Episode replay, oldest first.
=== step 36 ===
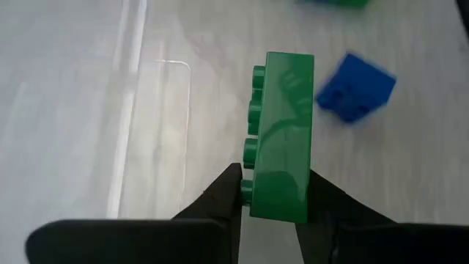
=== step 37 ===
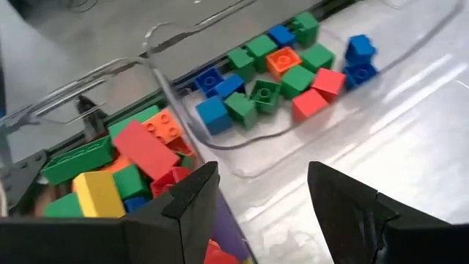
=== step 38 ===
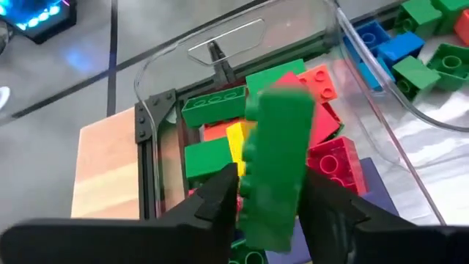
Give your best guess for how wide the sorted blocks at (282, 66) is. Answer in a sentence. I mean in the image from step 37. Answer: From the image, the width of the sorted blocks at (282, 66) is estimated at 1.5 inches.
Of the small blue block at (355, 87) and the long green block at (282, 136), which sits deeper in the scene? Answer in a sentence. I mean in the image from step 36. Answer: Ranking the small blue block at (355, 87) and the long green block at (282, 136) by depth, the farther comes out as the small blue block.
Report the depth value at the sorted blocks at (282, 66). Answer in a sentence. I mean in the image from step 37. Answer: The range from the camera to the sorted blocks at (282, 66) is 11.8 inches.
